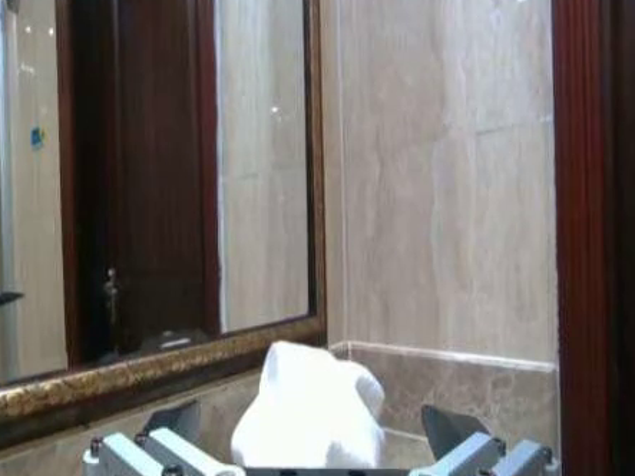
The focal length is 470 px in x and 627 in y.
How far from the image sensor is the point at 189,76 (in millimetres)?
1319

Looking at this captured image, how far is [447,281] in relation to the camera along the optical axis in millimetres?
840

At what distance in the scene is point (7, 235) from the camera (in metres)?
1.782

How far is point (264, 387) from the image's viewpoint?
612mm

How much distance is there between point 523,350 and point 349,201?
37.7cm

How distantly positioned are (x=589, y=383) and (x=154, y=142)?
4.001 feet

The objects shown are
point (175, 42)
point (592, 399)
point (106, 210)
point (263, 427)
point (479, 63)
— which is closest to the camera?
point (263, 427)

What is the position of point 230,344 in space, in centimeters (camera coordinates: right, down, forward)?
(-12.6, 11.4, 65.5)

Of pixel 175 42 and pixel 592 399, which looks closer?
pixel 592 399

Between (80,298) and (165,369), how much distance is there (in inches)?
43.25

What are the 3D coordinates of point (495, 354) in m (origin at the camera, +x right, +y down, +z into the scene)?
(0.291, 0.145, 0.790)

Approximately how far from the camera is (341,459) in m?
0.516

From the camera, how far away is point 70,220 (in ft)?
4.927

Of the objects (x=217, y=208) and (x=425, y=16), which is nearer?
(x=425, y=16)

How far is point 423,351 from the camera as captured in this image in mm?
853

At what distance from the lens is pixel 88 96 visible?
1546 millimetres

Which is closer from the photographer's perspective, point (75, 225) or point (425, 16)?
point (425, 16)

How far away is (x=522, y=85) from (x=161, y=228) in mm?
1036

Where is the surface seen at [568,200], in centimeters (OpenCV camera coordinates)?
(36.7, -4.1, 71.7)

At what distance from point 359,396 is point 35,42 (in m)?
1.674

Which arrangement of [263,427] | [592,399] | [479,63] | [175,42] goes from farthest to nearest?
[175,42]
[479,63]
[592,399]
[263,427]

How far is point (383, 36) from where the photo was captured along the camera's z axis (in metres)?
0.921

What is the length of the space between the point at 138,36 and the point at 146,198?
0.389 m
